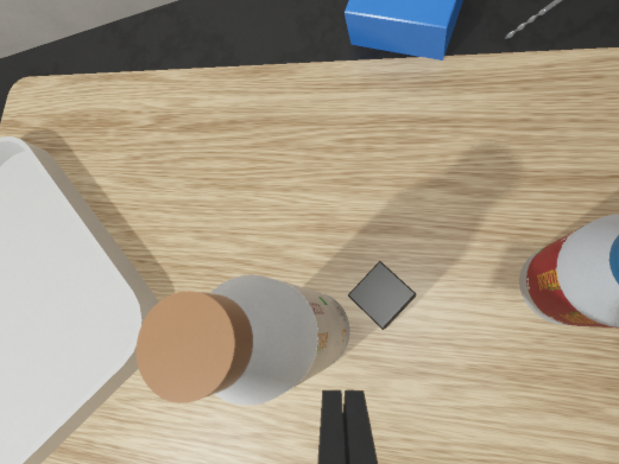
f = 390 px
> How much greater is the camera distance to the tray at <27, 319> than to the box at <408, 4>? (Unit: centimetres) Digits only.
5.6
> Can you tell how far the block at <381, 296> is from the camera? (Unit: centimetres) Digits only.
21.1
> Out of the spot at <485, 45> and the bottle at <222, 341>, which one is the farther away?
spot at <485, 45>
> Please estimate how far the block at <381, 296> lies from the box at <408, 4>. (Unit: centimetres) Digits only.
18.0
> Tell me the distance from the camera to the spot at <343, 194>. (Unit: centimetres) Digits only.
25.8
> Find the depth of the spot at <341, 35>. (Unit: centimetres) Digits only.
28.7
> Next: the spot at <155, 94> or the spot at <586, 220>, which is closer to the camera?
spot at <586, 220>
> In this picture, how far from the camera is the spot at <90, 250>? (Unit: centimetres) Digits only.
29.5
